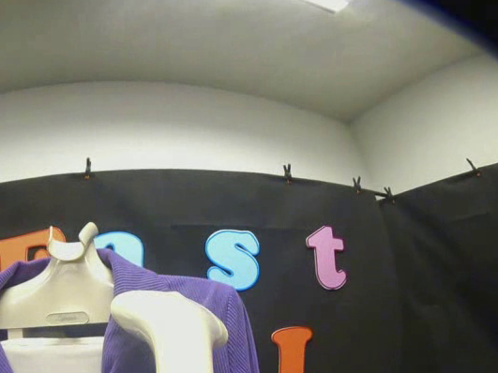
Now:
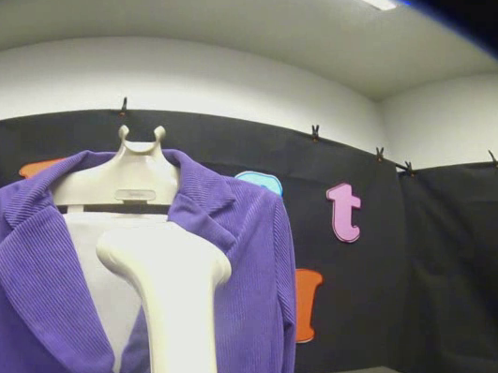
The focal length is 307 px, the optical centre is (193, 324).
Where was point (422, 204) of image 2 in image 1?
[407, 232]
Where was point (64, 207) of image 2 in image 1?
[3, 332]
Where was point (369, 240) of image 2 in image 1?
[357, 282]
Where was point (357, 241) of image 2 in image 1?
[344, 286]
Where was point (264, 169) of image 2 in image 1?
[238, 224]
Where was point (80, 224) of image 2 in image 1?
[20, 353]
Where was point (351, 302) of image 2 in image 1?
[344, 350]
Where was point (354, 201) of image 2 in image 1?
[337, 244]
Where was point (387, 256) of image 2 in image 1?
[377, 295]
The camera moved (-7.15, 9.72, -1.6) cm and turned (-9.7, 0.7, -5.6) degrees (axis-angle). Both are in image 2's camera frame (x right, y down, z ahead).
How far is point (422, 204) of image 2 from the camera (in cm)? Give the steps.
In image 1: (407, 232)
Lens distortion: too large to triangulate
Depth by eye ~ 118.1 cm
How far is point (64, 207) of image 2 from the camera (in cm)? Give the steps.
In image 1: (3, 332)
Lens distortion: too large to triangulate
Depth by eye ~ 33.4 cm
